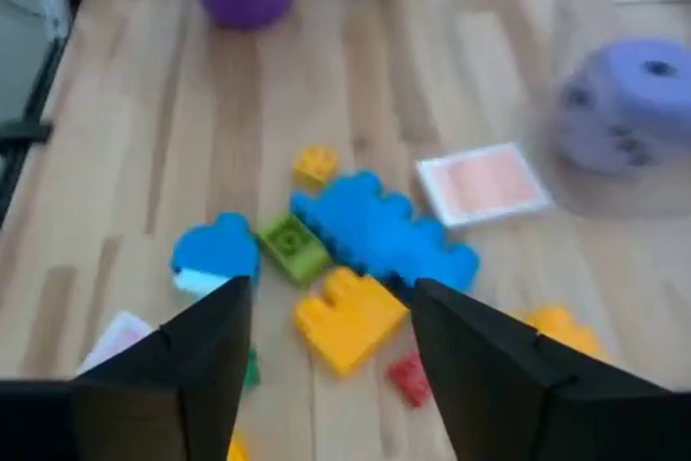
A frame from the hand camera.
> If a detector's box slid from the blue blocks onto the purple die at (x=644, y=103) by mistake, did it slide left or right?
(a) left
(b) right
(b) right
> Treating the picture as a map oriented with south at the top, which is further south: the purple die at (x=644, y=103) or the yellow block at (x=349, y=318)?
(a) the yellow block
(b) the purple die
(b) the purple die
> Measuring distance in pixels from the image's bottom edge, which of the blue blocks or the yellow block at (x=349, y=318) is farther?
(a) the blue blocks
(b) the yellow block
(a) the blue blocks
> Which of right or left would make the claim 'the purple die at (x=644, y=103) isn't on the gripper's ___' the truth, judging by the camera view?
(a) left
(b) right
(a) left
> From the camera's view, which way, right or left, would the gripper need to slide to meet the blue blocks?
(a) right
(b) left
(a) right
